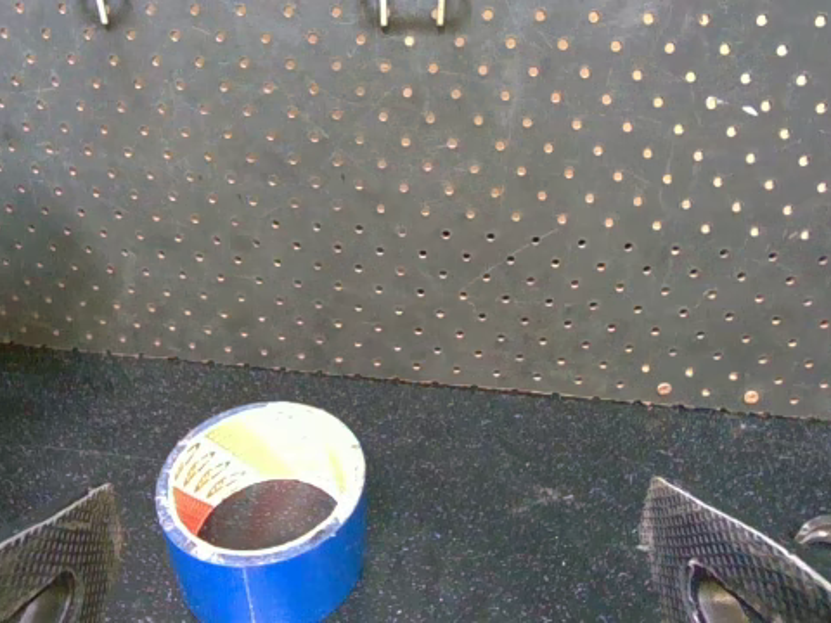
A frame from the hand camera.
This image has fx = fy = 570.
[request] If this photo were printed on thin paper and viewed from the front, which side would the pegboard at (566, 198) be on, left or right?
[reply] right
[request] From the camera's view, to sweep the tape roll at (264, 504) away from the gripper, do you sweep to the left?
[reply] yes
[request] Is 'go left' good advice for getting the gripper to the tape roll at (264, 504), judging by the camera view?
[reply] yes
